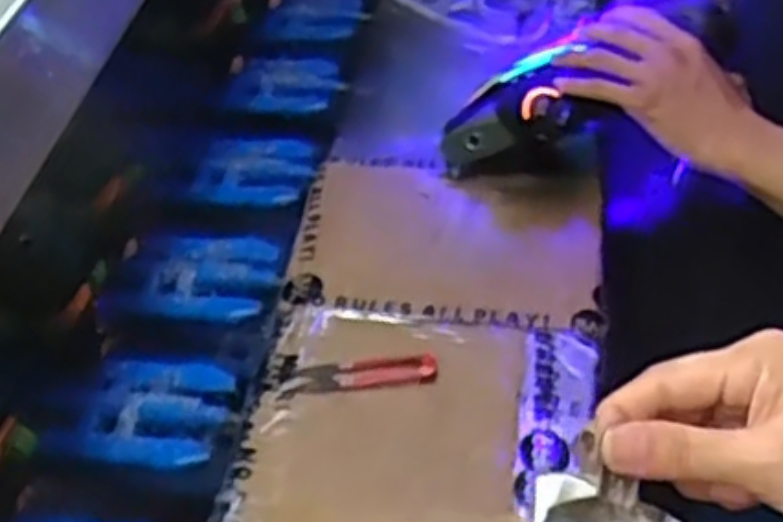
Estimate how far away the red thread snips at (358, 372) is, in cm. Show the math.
Endpoints: (281, 382), (438, 368)
Actual size ≈ 11.2 cm
Apparent size = √((438 - 281)² + (382 - 368)²) = 158 px
Focal length ≈ 1060 px
Depth = focal length × actual size / apparent size = 1060 × 11.2 / 158 = 75.1 cm
